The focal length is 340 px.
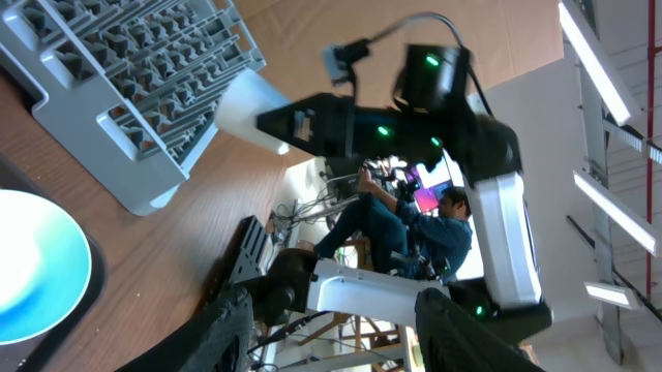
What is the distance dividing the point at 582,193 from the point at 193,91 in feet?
14.282

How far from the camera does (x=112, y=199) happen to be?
41.2 cm

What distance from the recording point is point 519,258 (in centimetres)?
39.4

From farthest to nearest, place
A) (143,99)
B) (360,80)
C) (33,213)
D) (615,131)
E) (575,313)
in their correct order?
(575,313) > (615,131) > (360,80) > (143,99) > (33,213)

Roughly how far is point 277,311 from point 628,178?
425.1 centimetres

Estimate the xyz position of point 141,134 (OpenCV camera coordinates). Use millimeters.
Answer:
(-219, -59, 380)

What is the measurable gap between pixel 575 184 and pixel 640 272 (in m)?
1.279

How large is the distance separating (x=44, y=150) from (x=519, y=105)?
3.894m

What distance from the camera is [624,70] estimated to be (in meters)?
3.085

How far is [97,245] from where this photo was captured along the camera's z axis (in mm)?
372

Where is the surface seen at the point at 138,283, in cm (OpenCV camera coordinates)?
(-23.8, 11.8, 40.5)

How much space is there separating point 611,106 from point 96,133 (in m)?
3.481

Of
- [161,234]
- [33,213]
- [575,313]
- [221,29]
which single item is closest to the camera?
[33,213]

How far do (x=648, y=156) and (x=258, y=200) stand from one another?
383.8 centimetres

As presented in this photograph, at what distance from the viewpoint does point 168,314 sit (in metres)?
0.430

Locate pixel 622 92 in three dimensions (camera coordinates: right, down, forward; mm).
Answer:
(2280, -746, 2628)

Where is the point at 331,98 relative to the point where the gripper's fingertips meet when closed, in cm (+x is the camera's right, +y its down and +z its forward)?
(-0.1, -12.2, 24.3)

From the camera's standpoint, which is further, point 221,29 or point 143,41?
point 221,29

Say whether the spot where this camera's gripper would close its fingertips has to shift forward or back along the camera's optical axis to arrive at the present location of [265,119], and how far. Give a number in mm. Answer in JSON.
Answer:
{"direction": "forward", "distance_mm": 262}

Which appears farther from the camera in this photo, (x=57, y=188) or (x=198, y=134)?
(x=198, y=134)

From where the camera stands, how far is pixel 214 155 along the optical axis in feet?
2.156

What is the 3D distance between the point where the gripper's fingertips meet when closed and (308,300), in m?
0.396

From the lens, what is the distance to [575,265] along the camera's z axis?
4.052 m

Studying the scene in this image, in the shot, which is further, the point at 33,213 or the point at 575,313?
the point at 575,313

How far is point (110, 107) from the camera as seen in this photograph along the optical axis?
35.2 centimetres

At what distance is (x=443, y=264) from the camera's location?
1.976m

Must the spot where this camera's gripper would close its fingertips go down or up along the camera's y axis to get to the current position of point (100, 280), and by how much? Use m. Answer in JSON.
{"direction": "down", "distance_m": 0.068}
